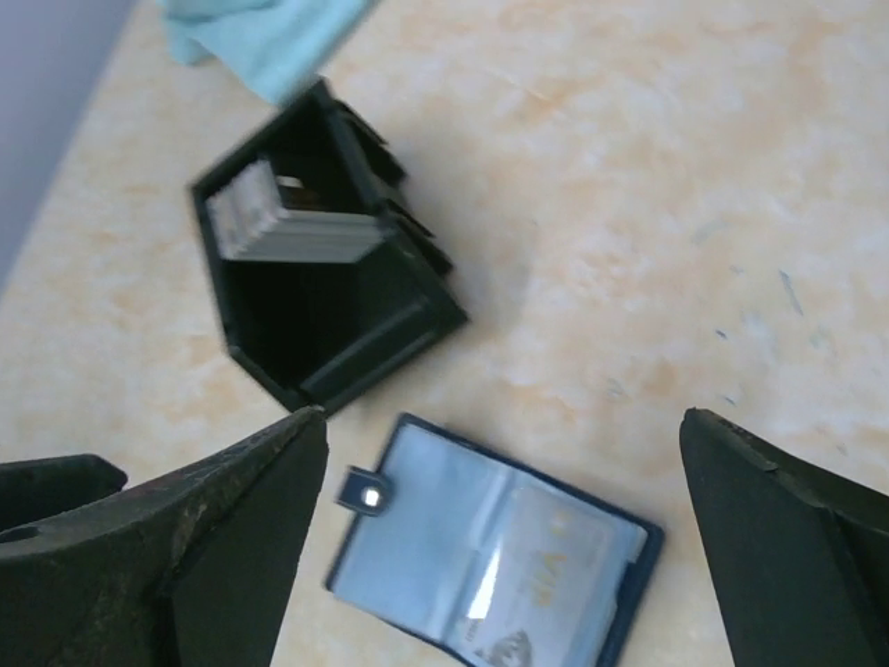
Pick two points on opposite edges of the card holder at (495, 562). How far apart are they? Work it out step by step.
Actual size: about 15.8 cm
Opposite edges: (339, 494), (630, 626)
Apparent size = sqrt((630 - 339)^2 + (626 - 494)^2) = 320 px
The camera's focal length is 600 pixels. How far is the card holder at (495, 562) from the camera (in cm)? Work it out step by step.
Depth = focal length * actual size / apparent size = 600 * 15.8 / 320 = 29.6 cm
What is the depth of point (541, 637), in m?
0.284
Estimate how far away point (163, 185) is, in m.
0.547
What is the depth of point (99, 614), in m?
0.068
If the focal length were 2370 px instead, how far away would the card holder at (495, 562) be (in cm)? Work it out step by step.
Depth = focal length * actual size / apparent size = 2370 * 15.8 / 320 = 117.0 cm
